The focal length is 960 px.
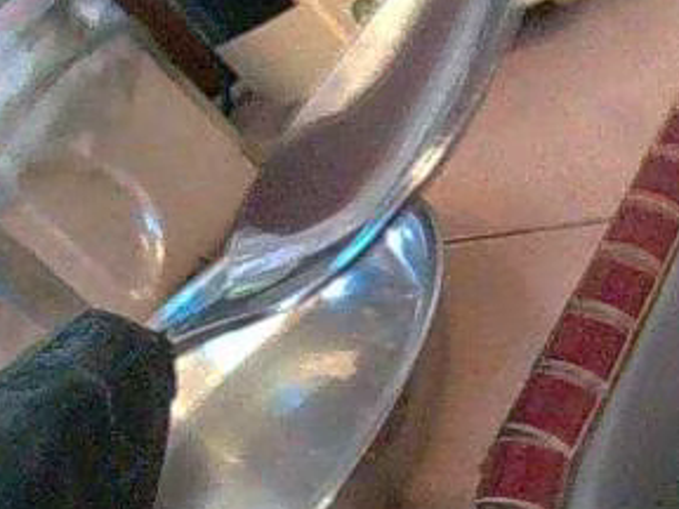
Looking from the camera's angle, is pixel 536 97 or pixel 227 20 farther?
pixel 227 20

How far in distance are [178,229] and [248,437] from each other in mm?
148

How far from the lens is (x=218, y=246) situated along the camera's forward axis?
44.3 cm

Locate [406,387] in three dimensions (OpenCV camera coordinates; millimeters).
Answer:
(16, 31, 222)

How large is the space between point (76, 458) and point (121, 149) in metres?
0.36

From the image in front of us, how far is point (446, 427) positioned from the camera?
0.794 feet

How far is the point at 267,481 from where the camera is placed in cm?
28.7

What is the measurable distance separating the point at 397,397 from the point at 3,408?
5.84 inches

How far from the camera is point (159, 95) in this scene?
0.43 meters

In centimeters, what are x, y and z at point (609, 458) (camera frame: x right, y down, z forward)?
(6.5, 4.9, 22.0)

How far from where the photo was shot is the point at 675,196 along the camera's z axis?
25.7 cm

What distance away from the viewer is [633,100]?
30.1 cm

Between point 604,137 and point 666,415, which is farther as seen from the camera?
point 604,137

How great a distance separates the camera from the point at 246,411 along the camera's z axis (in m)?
0.32

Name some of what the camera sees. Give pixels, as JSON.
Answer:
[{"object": "single metal spoon", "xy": [378, 104]}]

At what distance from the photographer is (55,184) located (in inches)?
16.11

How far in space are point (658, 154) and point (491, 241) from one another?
0.190 feet

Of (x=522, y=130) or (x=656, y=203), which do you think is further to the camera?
(x=522, y=130)
